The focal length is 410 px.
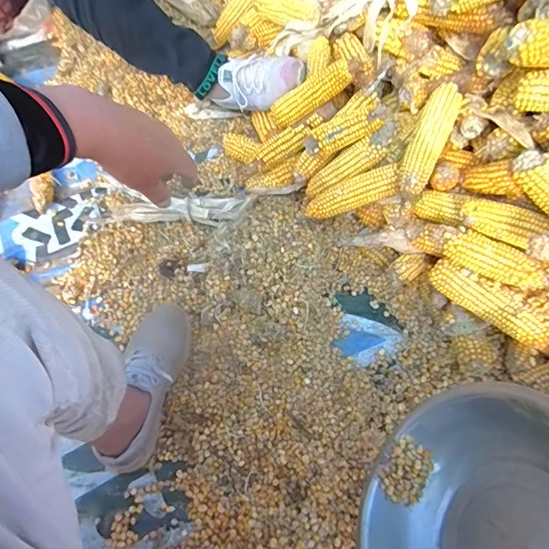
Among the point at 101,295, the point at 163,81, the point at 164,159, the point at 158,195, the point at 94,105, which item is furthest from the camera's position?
the point at 163,81

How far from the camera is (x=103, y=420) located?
466 millimetres

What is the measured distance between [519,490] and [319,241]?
0.47 metres

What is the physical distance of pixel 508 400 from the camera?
0.44m

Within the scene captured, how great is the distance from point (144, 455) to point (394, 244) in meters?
0.50

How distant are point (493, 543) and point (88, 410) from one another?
441 millimetres

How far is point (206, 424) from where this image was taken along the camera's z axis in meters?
0.63

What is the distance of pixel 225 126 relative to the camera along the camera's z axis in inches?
34.04

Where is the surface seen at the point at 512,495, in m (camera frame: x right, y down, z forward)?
(0.254, 0.236, 0.433)

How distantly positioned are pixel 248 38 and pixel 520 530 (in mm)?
924

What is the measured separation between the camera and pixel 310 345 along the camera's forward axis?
0.67 meters

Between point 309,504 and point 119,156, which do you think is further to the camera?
point 309,504

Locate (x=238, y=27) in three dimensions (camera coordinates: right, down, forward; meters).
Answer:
(-0.078, -0.538, 0.883)

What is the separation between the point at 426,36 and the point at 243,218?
1.405 ft

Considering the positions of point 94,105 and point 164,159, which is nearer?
point 94,105

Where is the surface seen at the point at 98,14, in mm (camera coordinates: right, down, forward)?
(-305, -449, 700)

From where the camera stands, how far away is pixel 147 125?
0.35 metres

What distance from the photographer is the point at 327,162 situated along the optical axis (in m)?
0.70

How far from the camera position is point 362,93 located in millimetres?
705

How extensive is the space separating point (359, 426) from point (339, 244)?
31.4 centimetres

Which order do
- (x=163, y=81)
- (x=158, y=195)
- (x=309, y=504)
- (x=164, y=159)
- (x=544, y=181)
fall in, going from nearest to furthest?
(x=164, y=159), (x=158, y=195), (x=544, y=181), (x=309, y=504), (x=163, y=81)

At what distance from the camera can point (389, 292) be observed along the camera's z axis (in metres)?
0.72

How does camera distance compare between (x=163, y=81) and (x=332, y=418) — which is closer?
(x=332, y=418)
